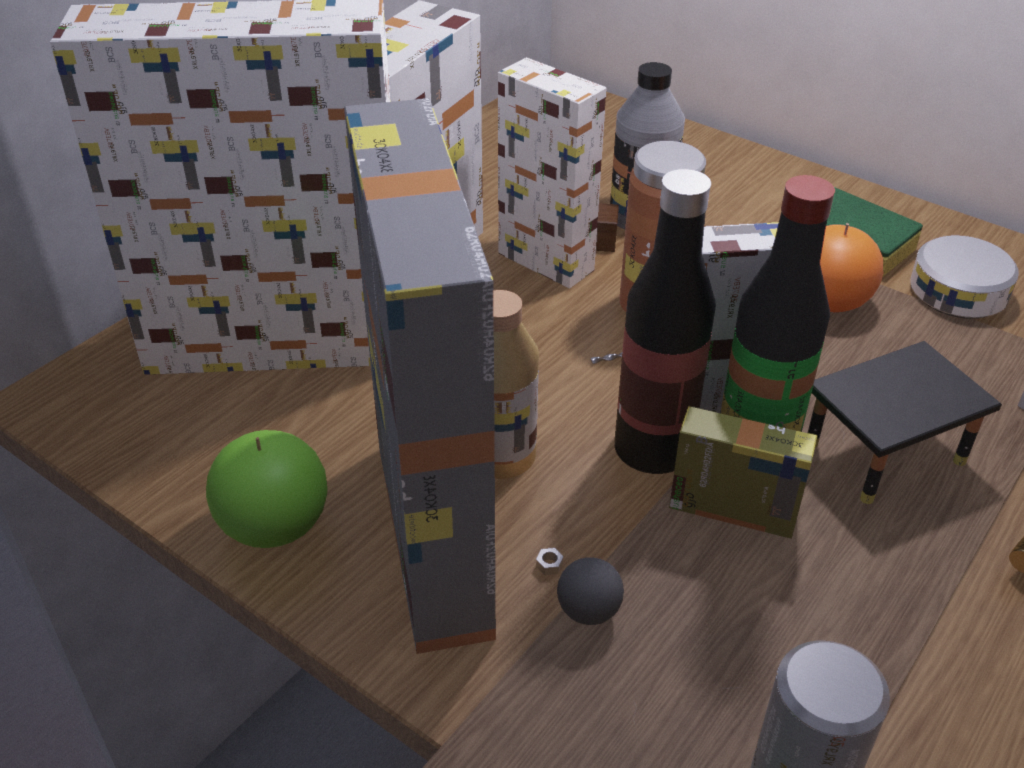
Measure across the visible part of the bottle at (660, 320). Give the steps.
True span ≈ 5.8 cm
Endpoints: (626, 315), (711, 328)
Span in pixels = sqrt((711 - 626)^2 + (328 - 315)^2) = 86 px
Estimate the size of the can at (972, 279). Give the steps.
True span ≈ 8.3 cm
Endpoints: (915, 262), (1012, 291)
Span in pixels = sqrt((1012 - 915)^2 + (291 - 262)^2) = 101 px
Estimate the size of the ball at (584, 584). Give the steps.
True span ≈ 4.2 cm
Endpoints: (566, 567), (614, 614)
Span in pixels = sqrt((614 - 566)^2 + (614 - 567)^2) = 67 px
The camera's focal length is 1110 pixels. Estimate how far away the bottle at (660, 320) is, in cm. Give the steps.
Distance from the camera = focal length * true span / span in pixels = 1110 * 5.8 / 86 = 74.9 cm
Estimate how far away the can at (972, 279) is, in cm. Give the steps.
Distance from the camera = focal length * true span / span in pixels = 1110 * 8.3 / 101 = 91.2 cm
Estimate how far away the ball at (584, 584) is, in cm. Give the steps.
Distance from the camera = focal length * true span / span in pixels = 1110 * 4.2 / 67 = 69.6 cm
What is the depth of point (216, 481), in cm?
72.9
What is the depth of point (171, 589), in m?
1.165
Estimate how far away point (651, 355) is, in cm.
75.1
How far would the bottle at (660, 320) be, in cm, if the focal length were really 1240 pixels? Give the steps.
Distance from the camera = focal length * true span / span in pixels = 1240 * 5.8 / 86 = 83.6 cm
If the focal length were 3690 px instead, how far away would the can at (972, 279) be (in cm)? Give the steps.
Distance from the camera = focal length * true span / span in pixels = 3690 * 8.3 / 101 = 303.2 cm
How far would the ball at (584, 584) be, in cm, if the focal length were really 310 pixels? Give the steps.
Distance from the camera = focal length * true span / span in pixels = 310 * 4.2 / 67 = 19.4 cm
